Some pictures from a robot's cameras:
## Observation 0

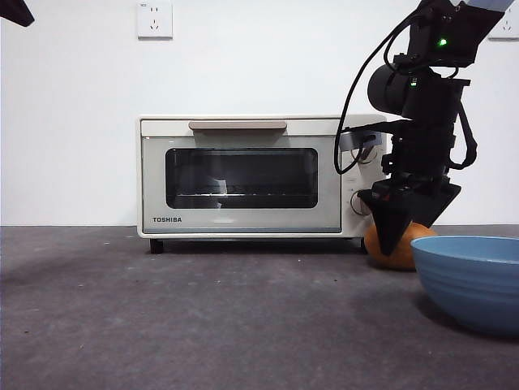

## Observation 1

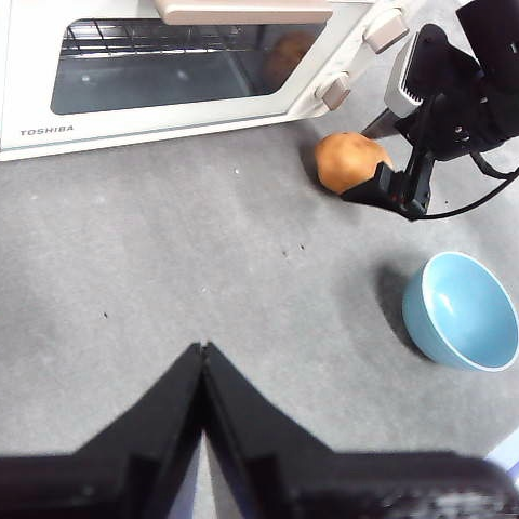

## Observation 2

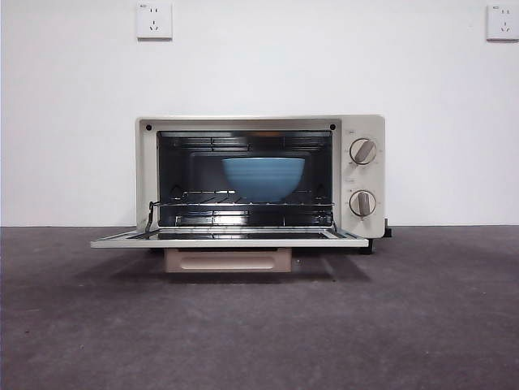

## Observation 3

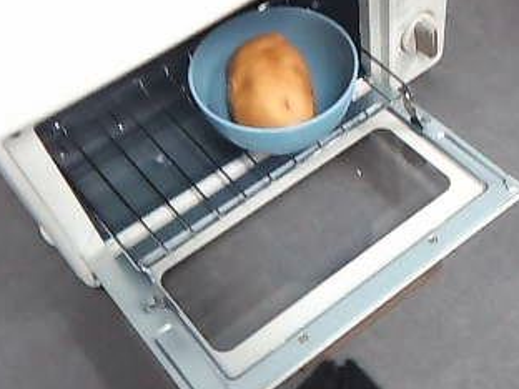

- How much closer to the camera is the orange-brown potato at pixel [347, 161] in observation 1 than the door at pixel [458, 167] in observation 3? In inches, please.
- 3.5 inches
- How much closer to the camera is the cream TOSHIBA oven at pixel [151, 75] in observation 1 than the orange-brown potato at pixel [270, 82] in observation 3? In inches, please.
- 3.4 inches
